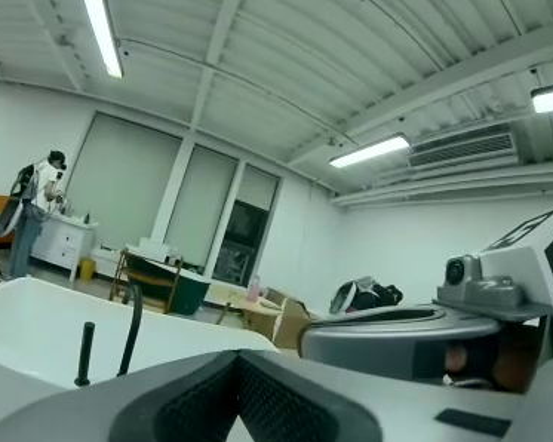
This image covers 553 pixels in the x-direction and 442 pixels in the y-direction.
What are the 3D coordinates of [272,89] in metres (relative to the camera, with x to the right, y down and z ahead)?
(-0.007, -1.496, 2.411)

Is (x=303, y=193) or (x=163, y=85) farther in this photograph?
(x=303, y=193)

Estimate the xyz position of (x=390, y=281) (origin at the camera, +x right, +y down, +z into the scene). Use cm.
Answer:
(180.2, 89.3, 333.6)

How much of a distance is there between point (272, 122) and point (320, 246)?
98.15 inches

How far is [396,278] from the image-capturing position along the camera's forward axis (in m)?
3.273

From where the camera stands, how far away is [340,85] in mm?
2126

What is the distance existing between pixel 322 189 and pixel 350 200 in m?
0.635

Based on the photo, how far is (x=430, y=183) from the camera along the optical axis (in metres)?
2.697

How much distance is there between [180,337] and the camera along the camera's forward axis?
1.083 meters

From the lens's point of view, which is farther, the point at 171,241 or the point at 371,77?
the point at 171,241

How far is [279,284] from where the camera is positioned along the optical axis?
398.5cm

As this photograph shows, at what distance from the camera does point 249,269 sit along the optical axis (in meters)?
3.933

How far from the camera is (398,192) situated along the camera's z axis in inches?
128.17

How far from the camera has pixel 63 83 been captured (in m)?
2.173

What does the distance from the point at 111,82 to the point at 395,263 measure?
16.704 ft

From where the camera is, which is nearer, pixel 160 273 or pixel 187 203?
pixel 160 273

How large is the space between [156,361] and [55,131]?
148.17 inches

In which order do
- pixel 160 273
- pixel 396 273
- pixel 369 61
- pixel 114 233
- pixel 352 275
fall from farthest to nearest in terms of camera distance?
pixel 352 275, pixel 396 273, pixel 114 233, pixel 160 273, pixel 369 61

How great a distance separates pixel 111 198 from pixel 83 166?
0.696 m

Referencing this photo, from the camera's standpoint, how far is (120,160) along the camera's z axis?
295.6 centimetres

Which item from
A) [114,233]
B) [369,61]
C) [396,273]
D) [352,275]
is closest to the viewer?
[369,61]

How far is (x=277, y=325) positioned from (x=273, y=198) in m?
2.307

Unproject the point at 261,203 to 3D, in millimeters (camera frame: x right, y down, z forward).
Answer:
(-261, -311, 4044)
